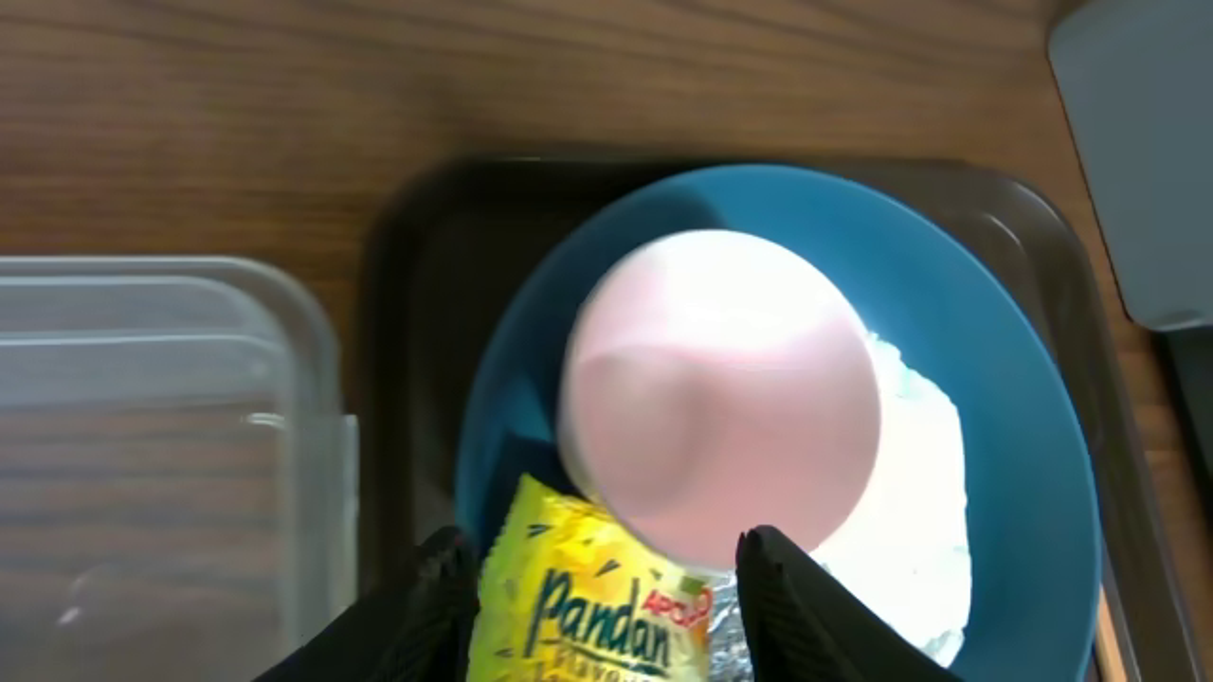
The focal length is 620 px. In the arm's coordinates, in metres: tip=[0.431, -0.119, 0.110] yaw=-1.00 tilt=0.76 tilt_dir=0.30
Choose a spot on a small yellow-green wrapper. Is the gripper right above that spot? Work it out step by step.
Small yellow-green wrapper: at (577, 616)
Spot straight below the gripper: (538, 538)
Gap right in the image ≈ 0.010 m
Gap up in the image ≈ -0.020 m
Image right, in the arm's axes = (cos(yaw), sin(yaw)) = (cos(-1.00), sin(-1.00)) = (0.540, -0.841)
Image up, in the arm's axes = (-sin(yaw), cos(yaw)) = (0.841, 0.540)
Move = gap right × image right + gap up × image up = 0.010 × (0.540, -0.841) + (-0.020) × (0.841, 0.540) = (-0.011, -0.019) m
Goal = tip + move = (0.431, -0.119) + (-0.011, -0.019) = (0.420, -0.138) m
Length of the move = √((-0.011)² + (-0.019)²) = 0.022 m
Lined up (within 0.02 m)? 0.022 ≥ 0.02, so no
